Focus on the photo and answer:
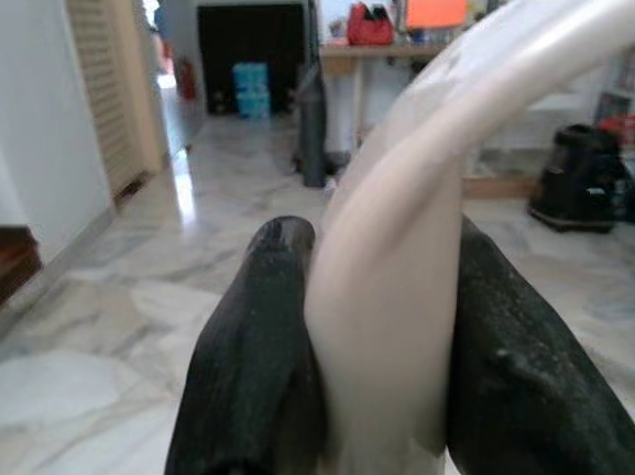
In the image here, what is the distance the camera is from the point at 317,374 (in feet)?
0.21

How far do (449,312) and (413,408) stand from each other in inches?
0.59

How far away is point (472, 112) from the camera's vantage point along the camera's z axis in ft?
0.25

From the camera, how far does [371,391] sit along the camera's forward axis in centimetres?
6.2

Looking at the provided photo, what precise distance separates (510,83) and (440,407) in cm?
5.2

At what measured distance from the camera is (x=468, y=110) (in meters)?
0.08

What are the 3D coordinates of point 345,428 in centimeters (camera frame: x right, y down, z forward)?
(0.4, 2.8, 6.5)

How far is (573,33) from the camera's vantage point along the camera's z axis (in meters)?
0.07

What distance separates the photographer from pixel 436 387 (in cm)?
6.3

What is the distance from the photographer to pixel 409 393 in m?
0.06

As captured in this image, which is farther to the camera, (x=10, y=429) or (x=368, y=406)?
(x=10, y=429)

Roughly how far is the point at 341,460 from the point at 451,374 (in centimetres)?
2.0

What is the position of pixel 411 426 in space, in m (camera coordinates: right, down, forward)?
(0.014, 0.027, 0.065)

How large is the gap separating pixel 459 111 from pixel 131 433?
1.06 meters

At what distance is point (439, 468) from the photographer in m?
0.07

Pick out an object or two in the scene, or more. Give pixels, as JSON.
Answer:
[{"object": "curved handle", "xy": [397, 254]}]
